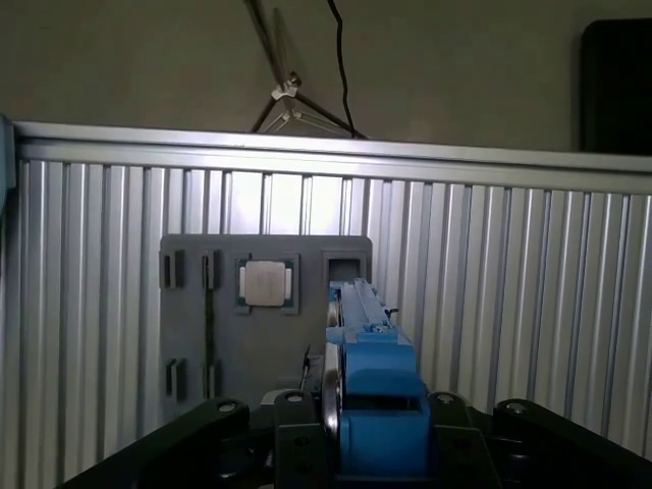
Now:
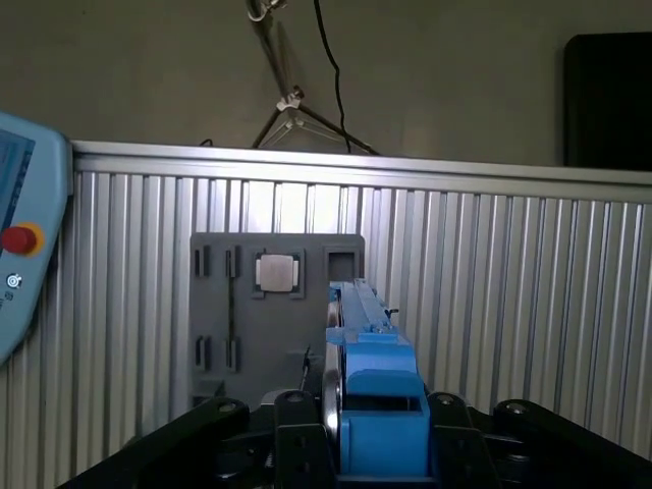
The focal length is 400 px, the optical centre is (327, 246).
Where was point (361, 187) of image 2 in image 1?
[367, 179]
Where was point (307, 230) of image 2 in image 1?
[302, 232]
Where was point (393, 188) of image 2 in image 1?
[406, 180]
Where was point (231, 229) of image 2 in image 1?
[211, 230]
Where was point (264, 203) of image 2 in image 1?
[250, 198]
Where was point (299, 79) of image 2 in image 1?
[296, 67]
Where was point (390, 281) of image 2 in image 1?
[403, 293]
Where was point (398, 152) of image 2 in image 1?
hidden
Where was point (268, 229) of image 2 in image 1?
[255, 230]
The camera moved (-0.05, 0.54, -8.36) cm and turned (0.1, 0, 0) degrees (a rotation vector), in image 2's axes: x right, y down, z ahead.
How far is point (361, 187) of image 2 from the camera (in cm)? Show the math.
Match in image 1: (367, 179)
Lens distortion: small
Corrected for the turn = (367, 179) rotated by (-0.1, 0, 0) degrees = (367, 180)
Disparity in y = 180 - 187 = -7 px, too small to triangulate
Depth by eye ≈ 47.9 cm
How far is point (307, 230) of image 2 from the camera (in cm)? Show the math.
Match in image 1: (302, 232)
Lens distortion: small
Corrected for the turn = (302, 232) rotated by (-0.1, 0, 0) degrees = (302, 233)
Disparity in x = 302 - 307 = -5 px, too small to triangulate
Depth by eye ≈ 47.9 cm
